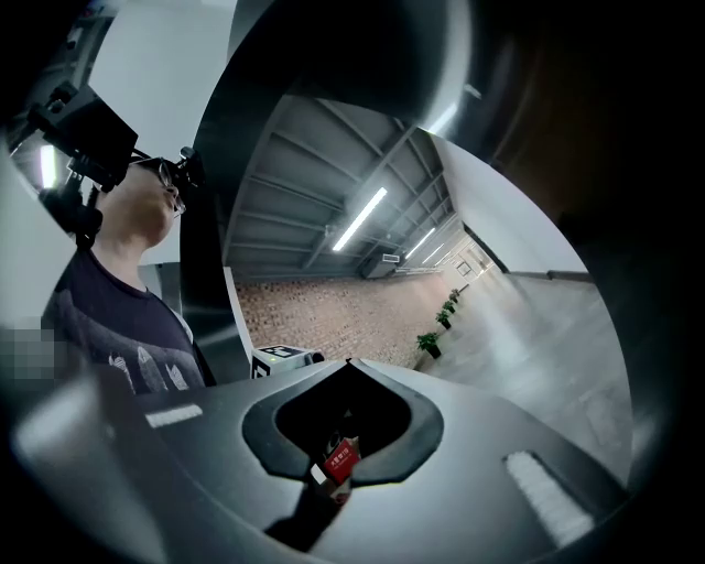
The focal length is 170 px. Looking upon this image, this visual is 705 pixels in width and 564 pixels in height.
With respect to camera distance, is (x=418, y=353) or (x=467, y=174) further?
(x=418, y=353)

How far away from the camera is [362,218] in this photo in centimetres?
227.8

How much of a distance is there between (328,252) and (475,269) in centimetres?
379.7

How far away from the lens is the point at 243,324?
1721 millimetres

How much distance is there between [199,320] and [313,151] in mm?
2053

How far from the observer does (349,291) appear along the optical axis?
359.0 cm

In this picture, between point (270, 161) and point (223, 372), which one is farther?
point (270, 161)

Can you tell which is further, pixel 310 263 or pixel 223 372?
pixel 310 263

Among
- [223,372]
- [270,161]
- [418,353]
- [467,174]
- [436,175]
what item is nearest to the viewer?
[223,372]

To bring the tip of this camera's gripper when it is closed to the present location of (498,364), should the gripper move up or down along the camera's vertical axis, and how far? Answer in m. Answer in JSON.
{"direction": "down", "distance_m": 1.174}

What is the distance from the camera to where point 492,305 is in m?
3.270

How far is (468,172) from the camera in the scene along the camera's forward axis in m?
1.955

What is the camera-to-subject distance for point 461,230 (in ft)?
13.121

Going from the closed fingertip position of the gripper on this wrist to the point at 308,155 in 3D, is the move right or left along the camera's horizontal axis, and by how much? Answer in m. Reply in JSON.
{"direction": "left", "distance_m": 0.459}

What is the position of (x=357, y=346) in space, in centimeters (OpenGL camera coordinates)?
(9.7, -111.2, -262.2)

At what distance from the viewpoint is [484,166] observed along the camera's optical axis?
1.513m

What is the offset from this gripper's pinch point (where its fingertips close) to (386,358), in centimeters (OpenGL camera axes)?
(62.4, -137.7, -268.1)

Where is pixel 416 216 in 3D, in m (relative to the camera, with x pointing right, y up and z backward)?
(1.514, 1.438, -3.603)

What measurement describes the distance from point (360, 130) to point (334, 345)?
2.863 meters

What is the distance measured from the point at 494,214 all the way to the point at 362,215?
221.2 centimetres

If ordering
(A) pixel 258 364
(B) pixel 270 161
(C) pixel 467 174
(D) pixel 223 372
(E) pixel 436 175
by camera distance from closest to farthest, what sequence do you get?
1. (A) pixel 258 364
2. (D) pixel 223 372
3. (B) pixel 270 161
4. (C) pixel 467 174
5. (E) pixel 436 175

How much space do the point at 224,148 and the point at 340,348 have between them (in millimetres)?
2795

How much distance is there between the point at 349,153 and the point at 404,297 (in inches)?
140.91

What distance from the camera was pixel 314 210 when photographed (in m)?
2.189

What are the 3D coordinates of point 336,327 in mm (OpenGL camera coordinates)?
(-243, -801, -2652)

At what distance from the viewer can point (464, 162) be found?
6.048ft

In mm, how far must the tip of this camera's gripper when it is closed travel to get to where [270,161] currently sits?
1959
